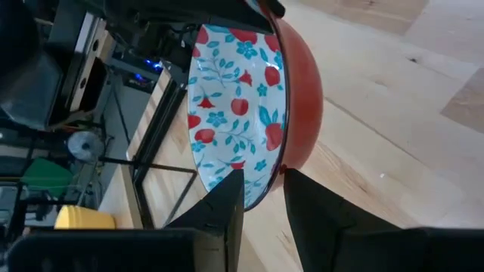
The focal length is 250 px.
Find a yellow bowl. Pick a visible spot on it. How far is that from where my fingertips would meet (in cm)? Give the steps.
Where the fingertips would meet: at (266, 181), depth ≈ 11.0 cm
Yellow bowl: at (76, 217), depth ≈ 30.7 cm
Forward = object depth - fingertip depth = 30.7 - 11.0 = 19.7 cm
Right of the fingertips ≈ -22.1 cm
Down from the fingertips ≈ 8.2 cm
Distance = sqrt(forward^2 + right^2 + down^2) = sqrt(19.7^2 + (-22.1)^2 + 8.2^2) = 30.7 cm
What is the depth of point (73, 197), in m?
3.900
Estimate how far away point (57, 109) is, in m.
0.115
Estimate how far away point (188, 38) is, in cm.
52.9
